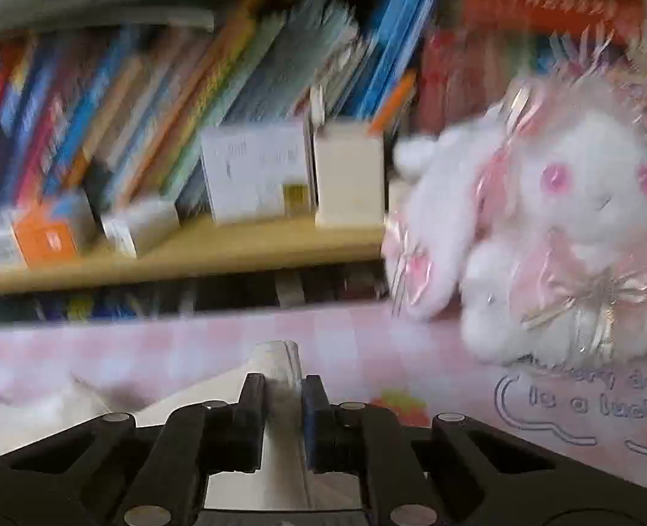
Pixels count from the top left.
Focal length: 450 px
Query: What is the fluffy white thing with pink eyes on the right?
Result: A plush bunny toy
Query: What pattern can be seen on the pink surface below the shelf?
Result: It has a pink and white checked pattern.
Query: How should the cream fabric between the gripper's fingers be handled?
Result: Grip gently and lift slowly
Query: Depth ordering question: the spot at (277, 359) in front of pixel (360, 137) relative to the camera? (yes/no)
Result: Yes.
